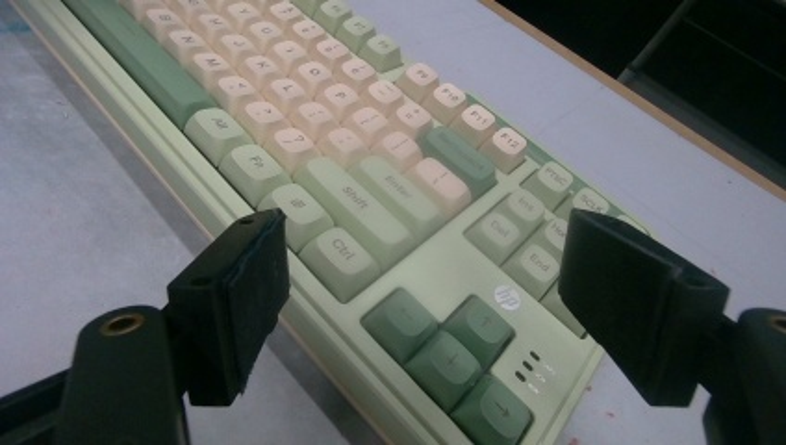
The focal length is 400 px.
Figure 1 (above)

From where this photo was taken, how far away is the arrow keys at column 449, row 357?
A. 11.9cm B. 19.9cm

A. 11.9cm

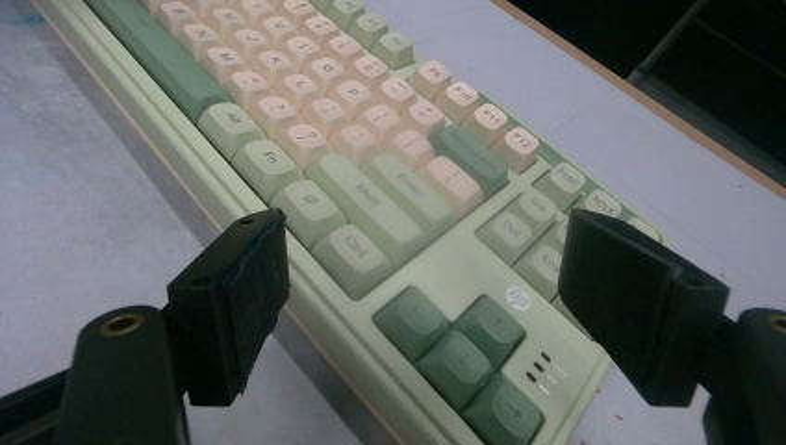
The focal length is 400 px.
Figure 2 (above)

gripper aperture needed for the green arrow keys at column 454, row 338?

1.7cm

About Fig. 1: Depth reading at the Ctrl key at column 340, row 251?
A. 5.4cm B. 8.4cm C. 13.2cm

C. 13.2cm

